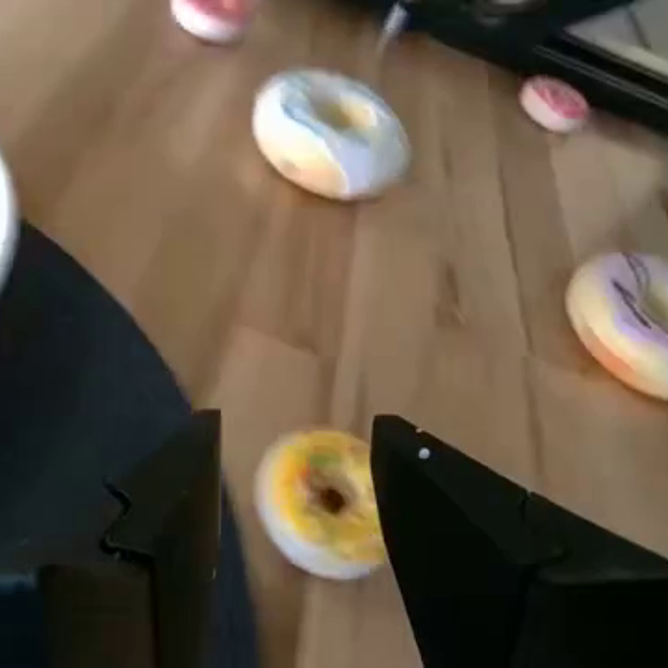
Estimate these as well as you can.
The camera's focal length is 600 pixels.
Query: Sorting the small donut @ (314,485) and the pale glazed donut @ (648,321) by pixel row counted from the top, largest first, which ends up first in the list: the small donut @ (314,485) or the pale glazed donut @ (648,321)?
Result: the small donut
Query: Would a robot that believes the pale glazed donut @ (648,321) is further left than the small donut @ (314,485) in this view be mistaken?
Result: yes
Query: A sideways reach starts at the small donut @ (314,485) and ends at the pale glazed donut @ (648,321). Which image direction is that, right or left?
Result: right
